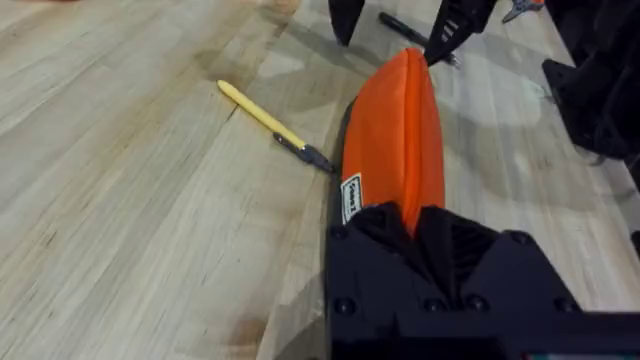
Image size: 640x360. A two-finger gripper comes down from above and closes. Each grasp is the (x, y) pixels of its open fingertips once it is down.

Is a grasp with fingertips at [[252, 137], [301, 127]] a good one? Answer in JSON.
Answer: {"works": true}

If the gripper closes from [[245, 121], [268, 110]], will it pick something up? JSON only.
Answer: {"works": true}

